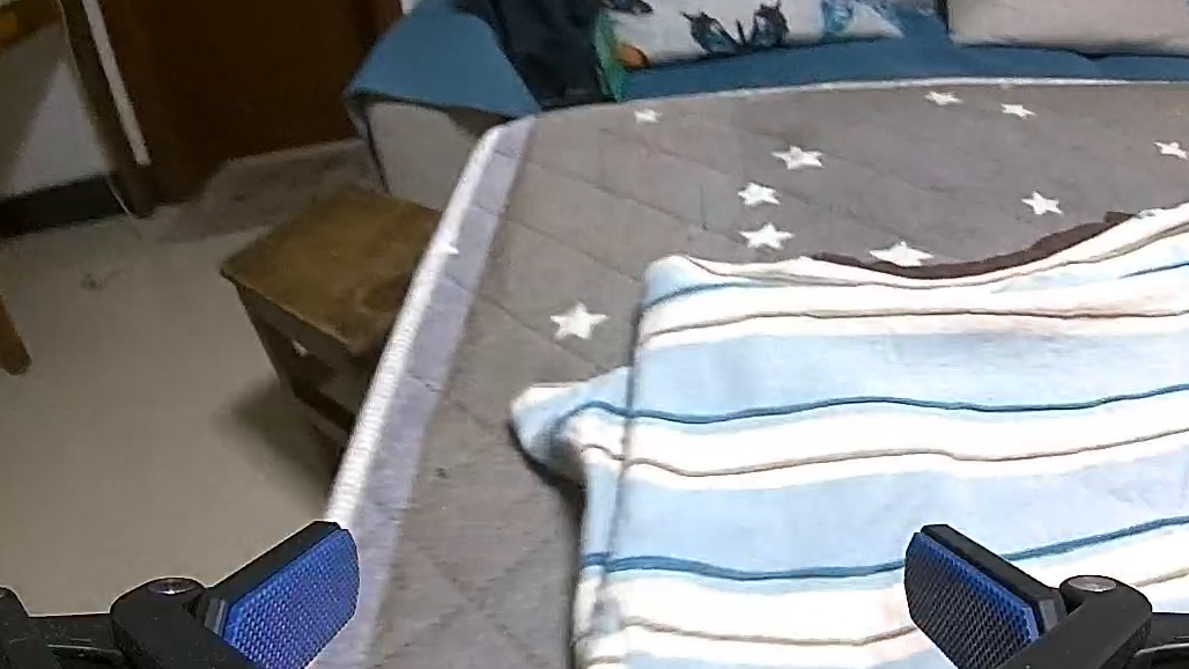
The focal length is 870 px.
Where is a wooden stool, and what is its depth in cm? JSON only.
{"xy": [322, 288], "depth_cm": 98.3}
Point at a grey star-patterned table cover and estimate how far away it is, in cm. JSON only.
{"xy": [450, 654], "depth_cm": 25.3}
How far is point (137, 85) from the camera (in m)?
2.076
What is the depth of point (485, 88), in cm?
124.9
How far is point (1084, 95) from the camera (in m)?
0.552
